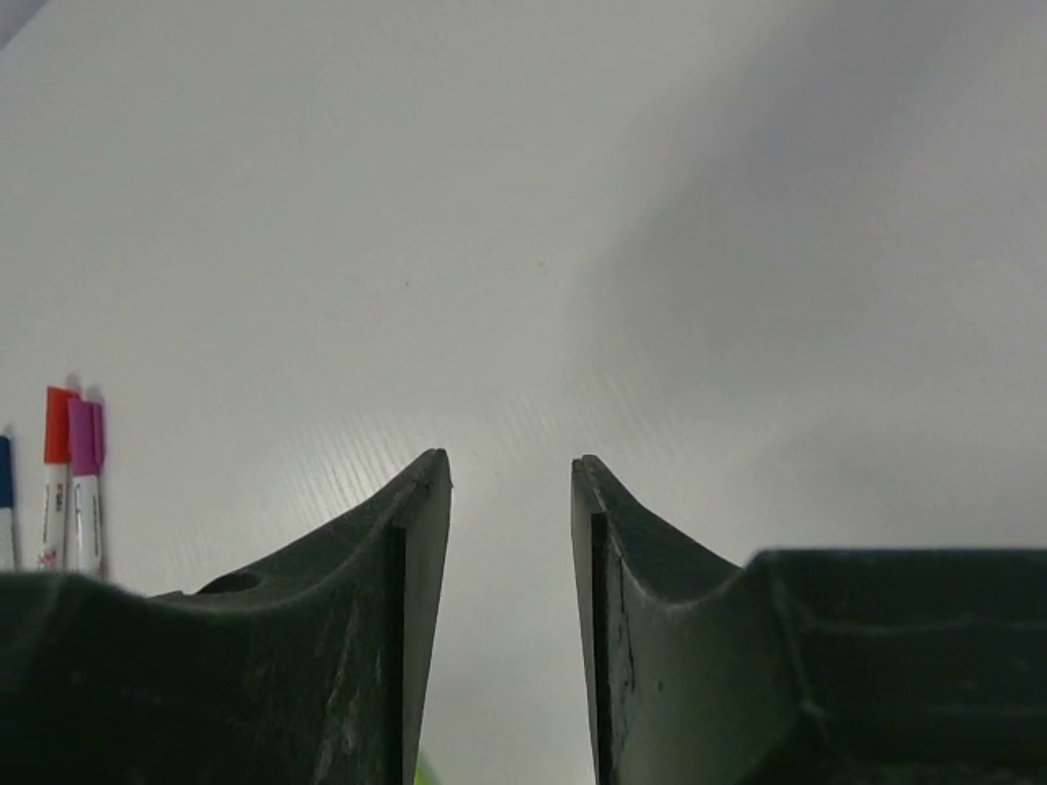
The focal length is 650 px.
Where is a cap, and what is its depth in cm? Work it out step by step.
Location: (56, 434)
Edge pixels: (53, 462), (63, 388)
Size in pixels = √((63 - 53)² + (462 - 388)²) = 75 px
Actual size ≈ 4.0 cm
Distance from the camera = focal length × actual size / size in pixels = 650 × 4.0 / 75 = 34.7 cm
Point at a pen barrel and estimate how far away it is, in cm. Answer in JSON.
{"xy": [56, 473], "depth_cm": 34.0}
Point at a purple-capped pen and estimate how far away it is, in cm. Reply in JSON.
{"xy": [85, 412], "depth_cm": 33.5}
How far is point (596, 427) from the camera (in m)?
0.243
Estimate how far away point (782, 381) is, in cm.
22.1
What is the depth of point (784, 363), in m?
0.221
